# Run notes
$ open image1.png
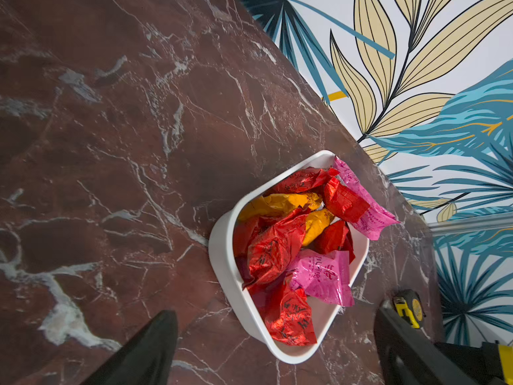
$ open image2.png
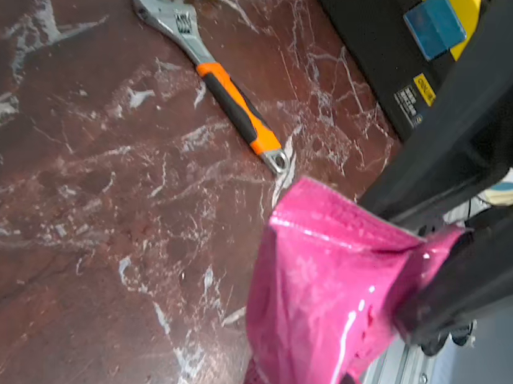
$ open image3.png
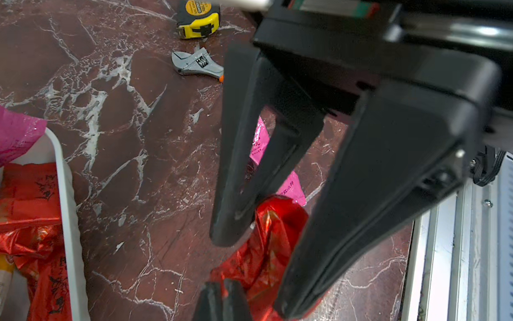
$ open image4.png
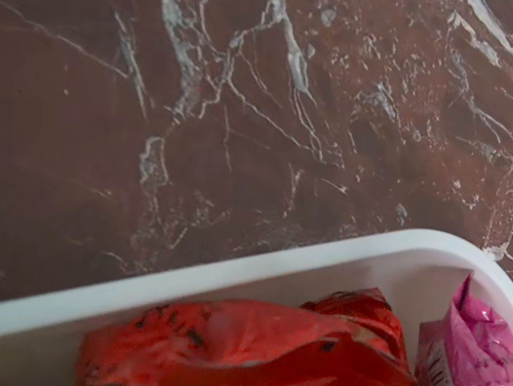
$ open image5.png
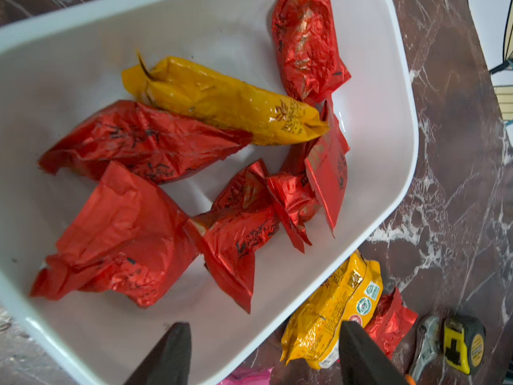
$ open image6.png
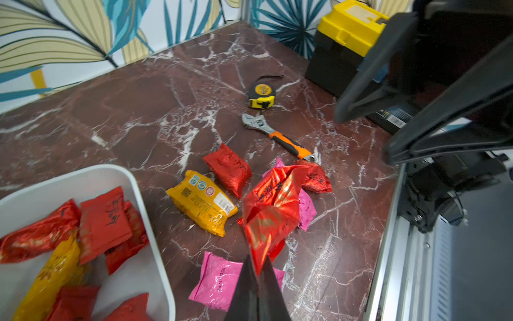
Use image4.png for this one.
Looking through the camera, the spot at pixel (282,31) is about 21.4 centimeters away.
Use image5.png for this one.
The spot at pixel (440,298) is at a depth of 37.9 centimeters.
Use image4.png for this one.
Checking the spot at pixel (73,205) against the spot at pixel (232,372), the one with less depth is the spot at pixel (232,372).
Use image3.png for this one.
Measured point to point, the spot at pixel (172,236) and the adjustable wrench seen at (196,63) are 23.5 centimeters apart.
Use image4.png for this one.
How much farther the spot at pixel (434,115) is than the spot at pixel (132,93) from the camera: 4.2 centimeters.
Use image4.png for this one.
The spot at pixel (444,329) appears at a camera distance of 13.5 centimeters.
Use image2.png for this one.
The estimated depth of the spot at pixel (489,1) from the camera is 11.1 centimeters.
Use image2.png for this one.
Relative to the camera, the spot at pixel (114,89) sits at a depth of 32.6 centimeters.
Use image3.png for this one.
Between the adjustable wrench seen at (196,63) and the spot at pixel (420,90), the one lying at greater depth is the adjustable wrench seen at (196,63).
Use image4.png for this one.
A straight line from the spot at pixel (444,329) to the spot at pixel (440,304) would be 1.3 centimeters long.
